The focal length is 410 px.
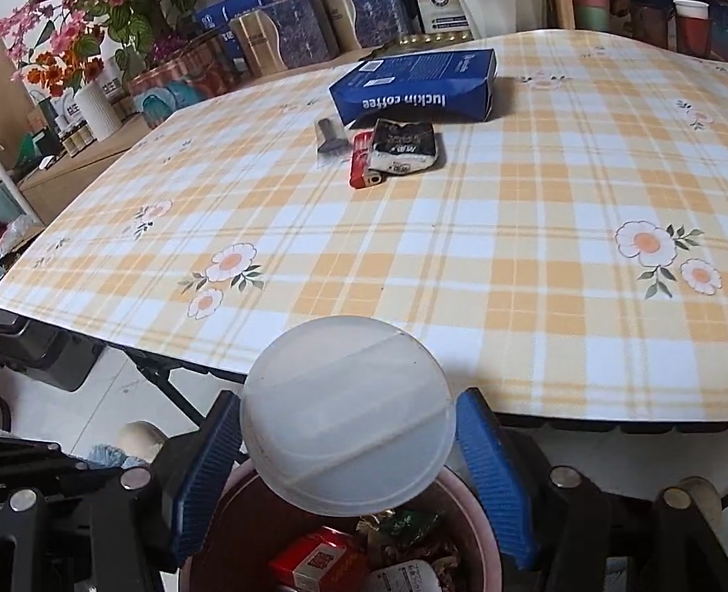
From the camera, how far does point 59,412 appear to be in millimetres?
905

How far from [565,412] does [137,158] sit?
2.217 feet

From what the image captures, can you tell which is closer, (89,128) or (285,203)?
(285,203)

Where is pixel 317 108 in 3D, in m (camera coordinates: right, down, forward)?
(-0.056, -0.229, 0.463)

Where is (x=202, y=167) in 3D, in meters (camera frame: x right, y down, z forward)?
(-0.185, -0.147, 0.430)

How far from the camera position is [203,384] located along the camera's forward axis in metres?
0.869

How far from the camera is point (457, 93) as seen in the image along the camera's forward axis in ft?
1.019

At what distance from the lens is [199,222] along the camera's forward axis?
334 millimetres

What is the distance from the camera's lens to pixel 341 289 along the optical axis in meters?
0.229

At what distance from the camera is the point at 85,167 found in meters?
1.016

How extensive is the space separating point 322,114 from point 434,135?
6.72 inches

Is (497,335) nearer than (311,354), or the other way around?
(311,354)

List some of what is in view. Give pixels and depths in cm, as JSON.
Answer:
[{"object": "blue coffee box", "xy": [415, 85], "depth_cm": 32.3}, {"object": "red wrapper", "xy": [362, 168], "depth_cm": 29.7}, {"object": "black packet", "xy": [407, 149], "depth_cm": 28.9}, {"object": "round translucent plastic lid", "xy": [345, 414], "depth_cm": 11.6}, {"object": "black spoon", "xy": [329, 140], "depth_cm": 37.3}, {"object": "yellow checked table", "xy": [549, 241], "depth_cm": 21.2}]

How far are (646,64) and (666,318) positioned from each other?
0.440 metres

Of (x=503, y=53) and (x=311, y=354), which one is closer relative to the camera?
(x=311, y=354)

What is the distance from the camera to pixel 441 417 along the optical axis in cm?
12.0

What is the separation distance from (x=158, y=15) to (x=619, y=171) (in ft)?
3.938

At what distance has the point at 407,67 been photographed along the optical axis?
37.5cm
